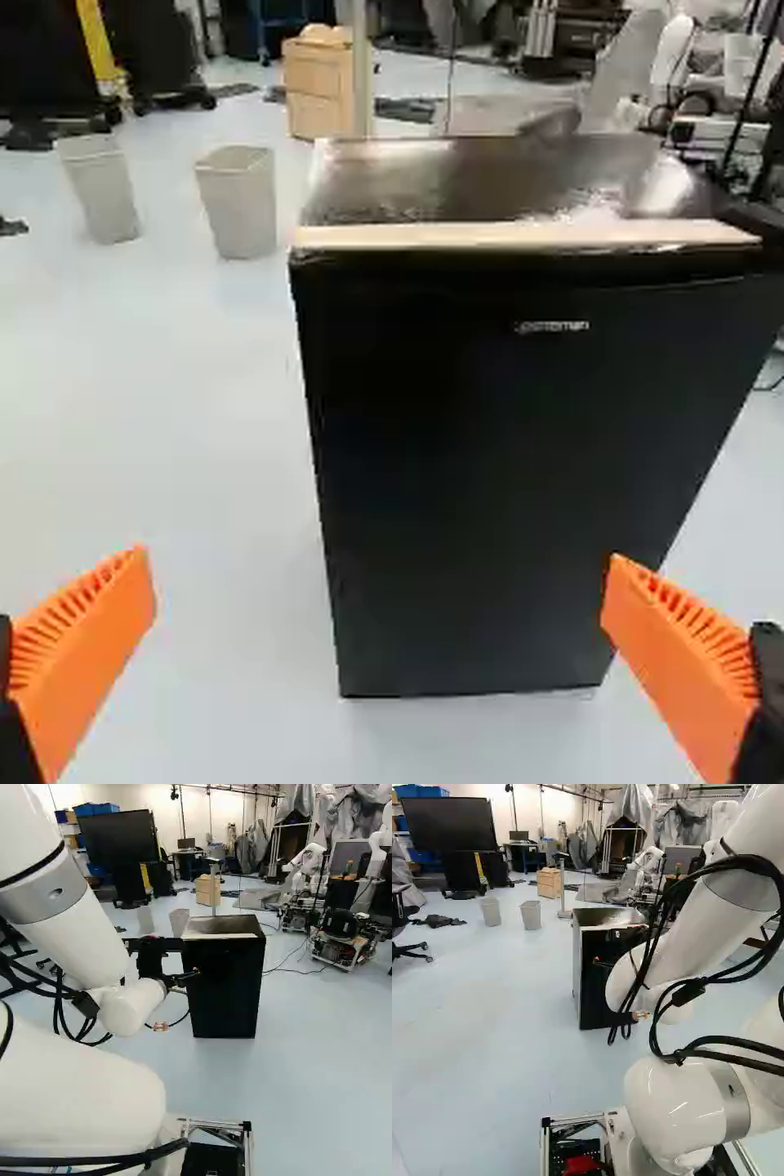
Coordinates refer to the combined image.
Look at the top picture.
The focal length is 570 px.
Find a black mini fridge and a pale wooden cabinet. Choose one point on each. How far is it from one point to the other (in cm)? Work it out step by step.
Black mini fridge: pixel (518, 453), depth ≈ 63.1 cm
Pale wooden cabinet: pixel (320, 87), depth ≈ 336.9 cm
Difference in the image plane ≈ 217.6 cm
Depth difference = 336.9 - 63.1 = 273.8 cm
Straight-line distance = √(difference in the image plane² + depth difference²) = √(217.6² + 273.8²) = 349.7 cm
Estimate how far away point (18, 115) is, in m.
3.797
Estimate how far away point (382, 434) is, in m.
0.609
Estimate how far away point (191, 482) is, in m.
1.381
